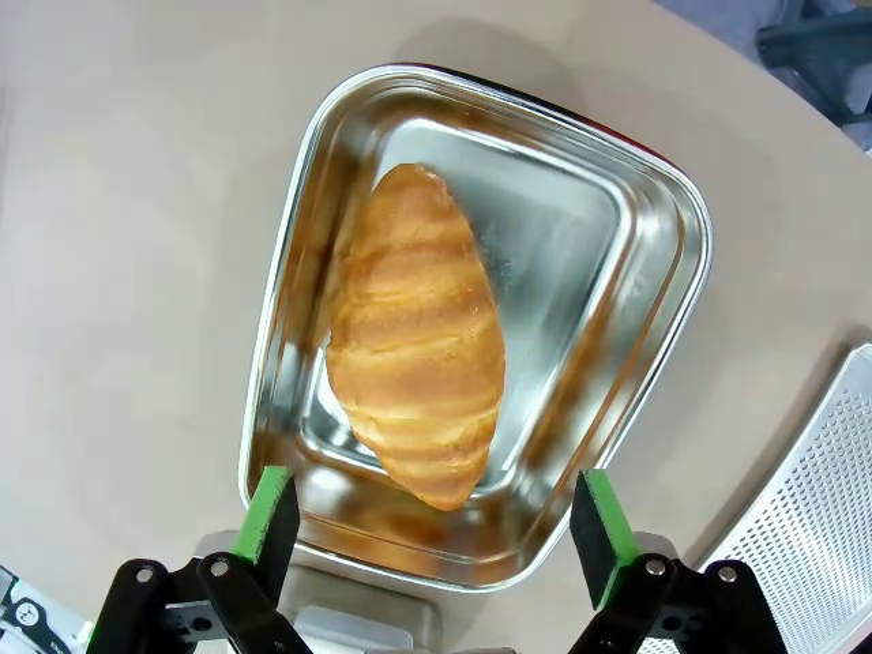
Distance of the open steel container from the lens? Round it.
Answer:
Depth: 17 cm.
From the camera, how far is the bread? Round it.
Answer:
It's roughly 17 cm from the lens.
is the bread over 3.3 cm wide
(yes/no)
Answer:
yes
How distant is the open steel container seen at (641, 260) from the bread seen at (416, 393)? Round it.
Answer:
Roughly 10 cm.
